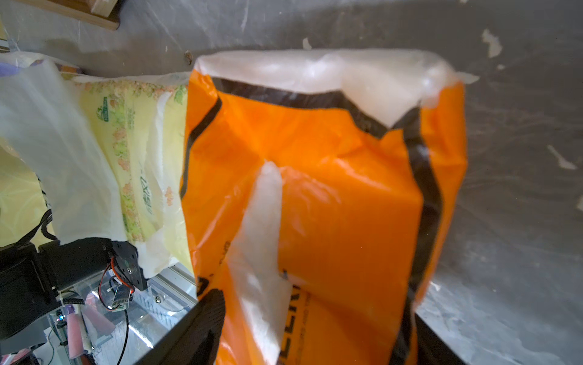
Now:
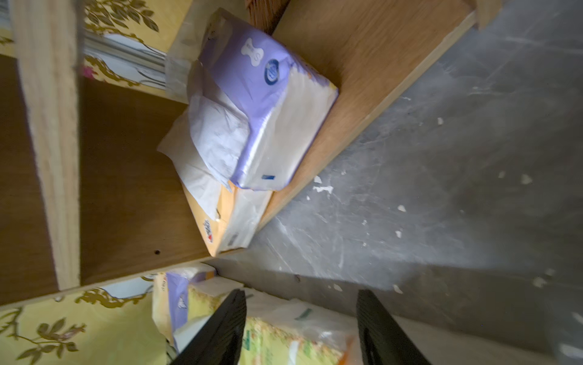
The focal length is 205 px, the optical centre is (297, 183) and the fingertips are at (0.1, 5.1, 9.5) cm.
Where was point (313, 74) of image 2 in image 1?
out of view
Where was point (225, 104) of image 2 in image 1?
out of view
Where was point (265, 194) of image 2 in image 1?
out of view
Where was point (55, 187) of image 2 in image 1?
out of view
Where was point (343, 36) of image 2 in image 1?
out of view
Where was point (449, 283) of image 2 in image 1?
[367, 20]
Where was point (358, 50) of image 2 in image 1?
out of view
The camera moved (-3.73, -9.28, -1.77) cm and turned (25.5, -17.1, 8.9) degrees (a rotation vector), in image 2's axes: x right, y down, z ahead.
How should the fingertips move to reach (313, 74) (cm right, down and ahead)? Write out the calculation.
In image 1: out of view, so can't triangulate
Estimated depth ≈ 13.7 cm
Right of the camera ≈ 1.0 cm
Down from the camera ≈ -6.8 cm
From the fingertips = (right, down, depth) − fingertips = (1.0, -6.8, 13.7) − (0.1, 5.1, 9.5) = (0.9, -11.9, 4.2) cm
Is that point where the fingertips would close? no
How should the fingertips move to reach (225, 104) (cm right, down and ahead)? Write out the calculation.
In image 1: out of view, so can't triangulate
Estimated depth ≈ 15.0 cm
Right of the camera ≈ -5.3 cm
Down from the camera ≈ -5.4 cm
From the fingertips = (right, down, depth) − fingertips = (-5.3, -5.4, 15.0) − (0.1, 5.1, 9.5) = (-5.4, -10.5, 5.5) cm
Is that point where the fingertips would close? no
